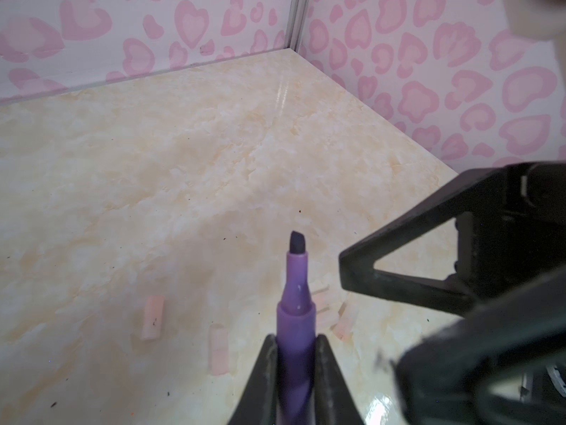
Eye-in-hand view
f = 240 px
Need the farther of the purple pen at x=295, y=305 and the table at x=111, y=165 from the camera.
The table.

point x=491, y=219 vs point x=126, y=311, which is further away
Point x=126, y=311.

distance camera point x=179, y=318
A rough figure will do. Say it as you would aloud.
Twenty-four centimetres.

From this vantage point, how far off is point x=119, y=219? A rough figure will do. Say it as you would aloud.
Twenty-nine centimetres.

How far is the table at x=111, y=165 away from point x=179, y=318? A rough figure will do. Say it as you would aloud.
Twenty-one centimetres.

